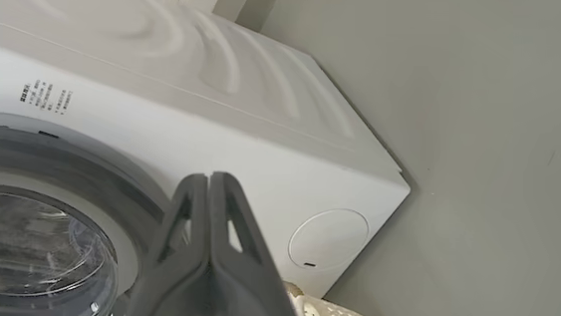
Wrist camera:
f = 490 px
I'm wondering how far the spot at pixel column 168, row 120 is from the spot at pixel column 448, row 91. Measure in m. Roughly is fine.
0.37 m
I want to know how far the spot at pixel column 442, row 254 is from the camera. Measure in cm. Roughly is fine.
61 cm
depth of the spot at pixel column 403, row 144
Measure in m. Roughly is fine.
0.70 m
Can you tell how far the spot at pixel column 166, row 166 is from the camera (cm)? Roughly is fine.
50 cm
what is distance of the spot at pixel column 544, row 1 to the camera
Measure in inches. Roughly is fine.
22 in
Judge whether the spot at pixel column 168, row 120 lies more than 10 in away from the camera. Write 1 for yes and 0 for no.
1
